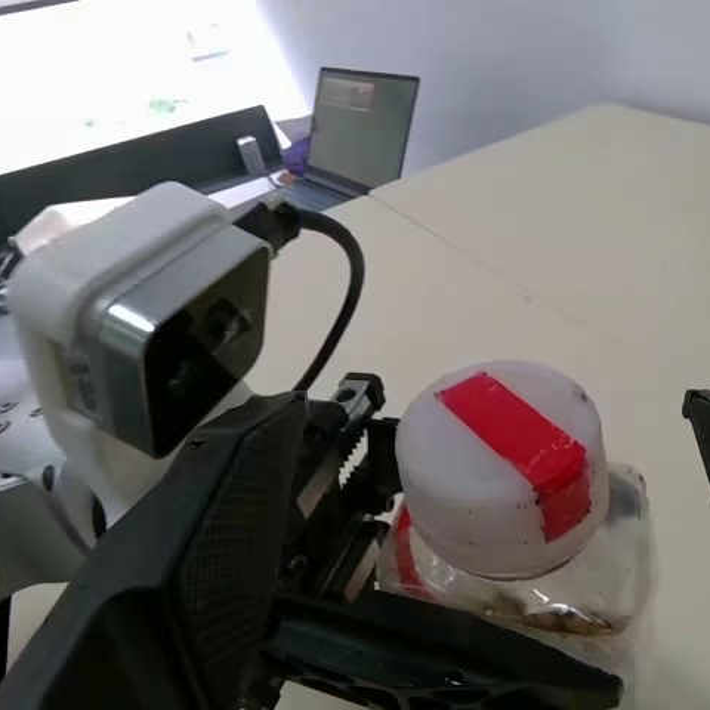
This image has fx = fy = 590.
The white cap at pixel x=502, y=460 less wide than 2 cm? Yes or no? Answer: no
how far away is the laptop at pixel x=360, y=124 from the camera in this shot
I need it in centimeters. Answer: approx. 95 cm
